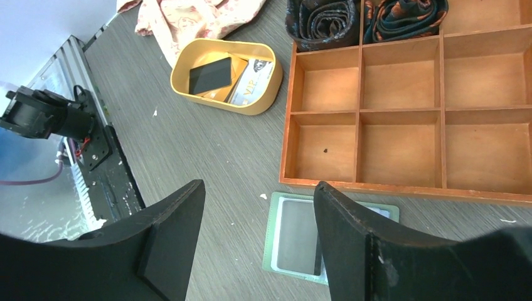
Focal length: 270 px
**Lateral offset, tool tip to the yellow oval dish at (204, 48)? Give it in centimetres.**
left by 9.7 centimetres

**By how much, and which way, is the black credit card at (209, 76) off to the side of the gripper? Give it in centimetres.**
left by 8.6 centimetres

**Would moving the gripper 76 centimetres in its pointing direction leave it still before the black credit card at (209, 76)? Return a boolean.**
false

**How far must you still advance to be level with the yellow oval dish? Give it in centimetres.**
around 35.9 centimetres

